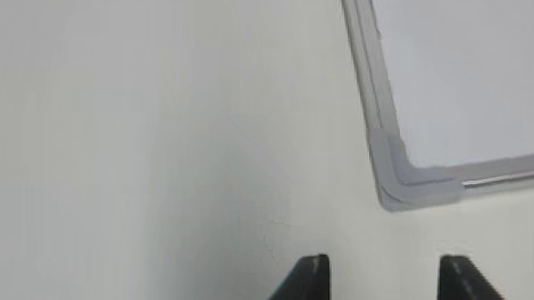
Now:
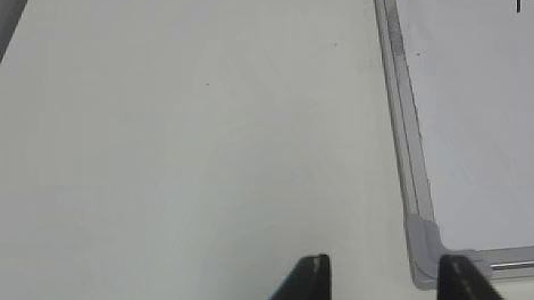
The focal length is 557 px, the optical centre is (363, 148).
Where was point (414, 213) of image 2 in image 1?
[377, 127]
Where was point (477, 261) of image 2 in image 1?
[449, 182]
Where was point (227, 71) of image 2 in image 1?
out of view
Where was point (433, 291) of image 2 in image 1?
[402, 214]
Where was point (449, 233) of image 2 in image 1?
[416, 149]
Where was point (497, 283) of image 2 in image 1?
[469, 200]
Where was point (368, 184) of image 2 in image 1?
[323, 97]
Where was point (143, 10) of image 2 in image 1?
out of view
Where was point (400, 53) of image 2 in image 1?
out of view
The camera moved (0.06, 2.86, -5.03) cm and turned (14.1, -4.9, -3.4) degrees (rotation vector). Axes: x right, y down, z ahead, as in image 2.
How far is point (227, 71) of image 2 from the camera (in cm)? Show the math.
In image 1: out of view, so can't triangulate
Depth ≈ 48.6 cm
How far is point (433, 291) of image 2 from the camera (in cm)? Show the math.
In image 1: (402, 214)
Lens distortion: small
Corrected for the turn = (402, 214) rotated by (-14.1, 4.9, 3.4) degrees = (446, 366)
Shift in y = 366 - 291 = 75 px
Pixels from centre = 366 - 148 = 218 px
Depth = (focal length * move down - pixels from centre * move ahead) / shift = (557 * 2.86 - 218 * (-5.03)) / 75 = (1593.02 - (-1096.54)) / 75 = 2689.56 / 75 = 35.9 cm
